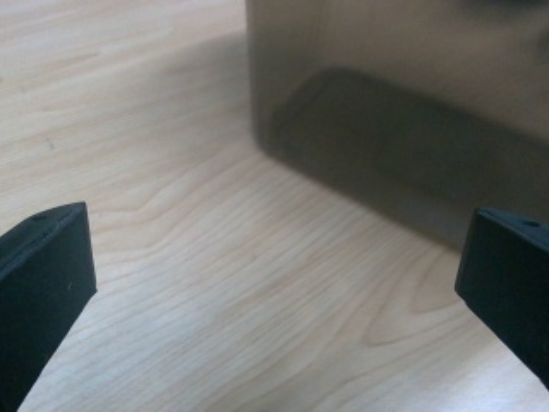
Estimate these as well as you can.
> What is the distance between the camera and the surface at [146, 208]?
19.4 cm
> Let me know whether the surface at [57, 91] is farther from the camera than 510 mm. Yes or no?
No
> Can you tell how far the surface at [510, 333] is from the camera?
7.8 cm
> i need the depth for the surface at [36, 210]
18.6 cm
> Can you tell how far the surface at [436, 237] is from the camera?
20.1 cm
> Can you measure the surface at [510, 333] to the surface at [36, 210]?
20.5 cm
